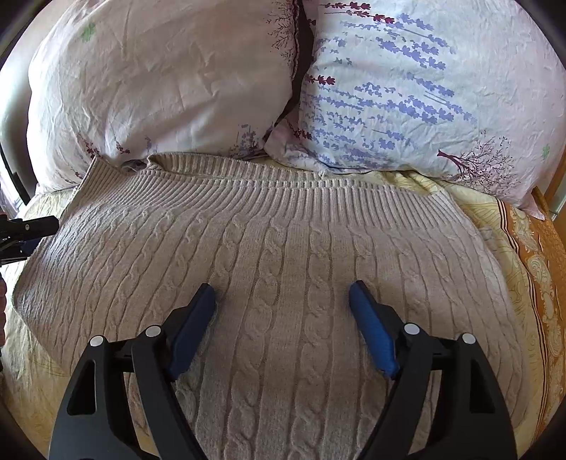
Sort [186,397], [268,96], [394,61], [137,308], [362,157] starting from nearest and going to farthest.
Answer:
[186,397], [137,308], [394,61], [268,96], [362,157]

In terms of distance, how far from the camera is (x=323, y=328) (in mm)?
95

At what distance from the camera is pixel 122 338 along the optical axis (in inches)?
3.18

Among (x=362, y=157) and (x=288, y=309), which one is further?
(x=362, y=157)

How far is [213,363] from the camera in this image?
81 millimetres

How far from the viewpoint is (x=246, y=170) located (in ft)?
0.697

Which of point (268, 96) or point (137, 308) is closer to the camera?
point (137, 308)

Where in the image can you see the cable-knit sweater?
[283, 254]

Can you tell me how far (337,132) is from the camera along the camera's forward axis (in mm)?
197

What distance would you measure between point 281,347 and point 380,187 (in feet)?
0.536

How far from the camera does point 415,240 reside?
0.437 ft

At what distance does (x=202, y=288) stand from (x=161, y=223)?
0.077m

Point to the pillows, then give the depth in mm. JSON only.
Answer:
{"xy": [170, 82], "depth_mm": 144}

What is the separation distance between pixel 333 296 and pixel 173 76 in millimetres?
214

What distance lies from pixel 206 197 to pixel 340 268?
0.409 feet

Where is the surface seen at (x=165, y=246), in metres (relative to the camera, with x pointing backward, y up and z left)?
(-0.129, -0.011, 0.077)

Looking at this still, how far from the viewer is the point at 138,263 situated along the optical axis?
4.60 inches

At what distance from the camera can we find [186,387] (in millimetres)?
70

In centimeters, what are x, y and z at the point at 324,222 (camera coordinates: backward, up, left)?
(-15.3, 0.5, -3.0)
